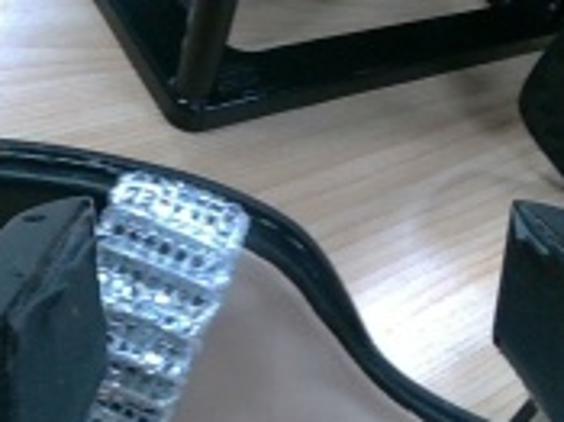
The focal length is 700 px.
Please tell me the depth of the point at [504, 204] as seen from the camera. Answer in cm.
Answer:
Approximately 32.8 centimetres.
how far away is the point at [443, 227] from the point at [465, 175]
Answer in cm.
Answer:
They're about 3.7 centimetres apart.
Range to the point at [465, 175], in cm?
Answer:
The point at [465, 175] sits about 33.2 centimetres away.
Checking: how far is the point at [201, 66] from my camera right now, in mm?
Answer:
About 279 millimetres from the camera.
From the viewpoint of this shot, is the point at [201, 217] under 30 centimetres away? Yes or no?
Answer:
yes
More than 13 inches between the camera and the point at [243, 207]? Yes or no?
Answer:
no
